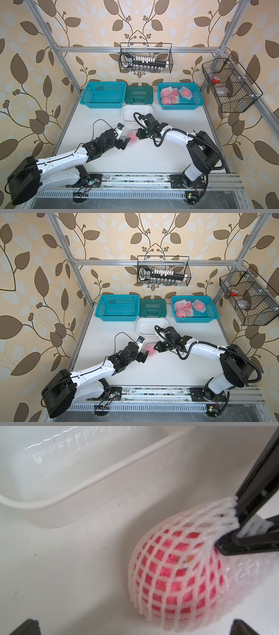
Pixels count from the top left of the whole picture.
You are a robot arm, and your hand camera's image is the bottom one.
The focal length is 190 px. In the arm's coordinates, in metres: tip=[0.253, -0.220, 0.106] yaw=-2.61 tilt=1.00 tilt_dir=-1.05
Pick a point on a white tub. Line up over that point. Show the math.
White tub: at (86, 494)
Where the gripper would land: (132, 634)
Gap right in the picture ≈ -0.047 m
Gap up in the picture ≈ 0.113 m
Picture right, in the arm's axes = (cos(yaw), sin(yaw)) = (cos(-2.61), sin(-2.61)) = (-0.862, -0.507)
Picture up, in the arm's axes = (-sin(yaw), cos(yaw)) = (0.507, -0.862)
Move = gap right * picture right + gap up * picture up = -0.047 * (-0.862, -0.507) + 0.113 * (0.507, -0.862) = (0.098, -0.074) m
New position = tip + move = (0.253, -0.220) + (0.098, -0.074) = (0.351, -0.294) m
Distance to move = sqrt(0.098^2 + (-0.074)^2) = 0.123 m
Lined up before the move (within 0.02 m)? 0.123 >= 0.02, so no
